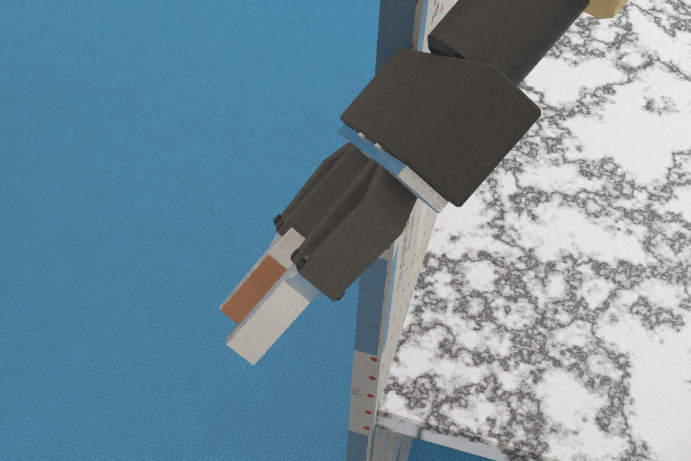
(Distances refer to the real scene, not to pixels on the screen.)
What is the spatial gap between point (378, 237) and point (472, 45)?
0.286 ft

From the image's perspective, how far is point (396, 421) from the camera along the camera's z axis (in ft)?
2.568

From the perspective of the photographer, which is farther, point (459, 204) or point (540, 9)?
point (540, 9)

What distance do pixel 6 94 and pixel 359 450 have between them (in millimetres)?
1696

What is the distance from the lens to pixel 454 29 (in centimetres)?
39.1

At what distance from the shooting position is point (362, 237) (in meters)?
0.363

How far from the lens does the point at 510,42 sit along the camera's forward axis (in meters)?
0.387

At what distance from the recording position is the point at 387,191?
1.204 ft

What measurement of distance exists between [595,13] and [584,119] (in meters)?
0.590

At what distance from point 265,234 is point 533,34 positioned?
1642 millimetres

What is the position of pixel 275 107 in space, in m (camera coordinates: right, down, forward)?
(-0.160, -0.281, 2.239)

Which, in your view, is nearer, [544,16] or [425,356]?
[544,16]

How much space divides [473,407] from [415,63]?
1.397ft

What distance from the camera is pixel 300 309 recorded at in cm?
38.8

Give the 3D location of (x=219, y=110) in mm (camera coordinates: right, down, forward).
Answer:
(-287, -273, 2228)

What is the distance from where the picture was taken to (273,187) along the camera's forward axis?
2.090m

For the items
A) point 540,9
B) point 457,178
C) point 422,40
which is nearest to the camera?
point 457,178

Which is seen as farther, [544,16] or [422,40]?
[422,40]

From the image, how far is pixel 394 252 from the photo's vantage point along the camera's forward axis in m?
0.607

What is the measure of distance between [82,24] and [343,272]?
7.180 ft

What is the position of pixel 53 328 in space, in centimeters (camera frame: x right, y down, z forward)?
(-55.2, 18.6, 185.4)

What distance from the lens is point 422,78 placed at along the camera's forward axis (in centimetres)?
39.7

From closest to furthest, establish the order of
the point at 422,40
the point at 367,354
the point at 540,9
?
the point at 540,9
the point at 422,40
the point at 367,354
